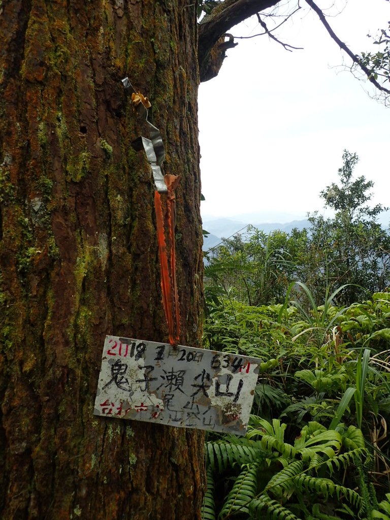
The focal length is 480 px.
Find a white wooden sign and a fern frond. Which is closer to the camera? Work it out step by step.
White wooden sign: at (176, 386), depth ≈ 104.5 cm
Fern frond: at (326, 489), depth ≈ 143.3 cm
Comparison: 104.5 < 143.3
Closer to the camera: white wooden sign
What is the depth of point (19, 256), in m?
0.962
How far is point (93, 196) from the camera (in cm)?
101.2
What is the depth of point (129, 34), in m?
1.068
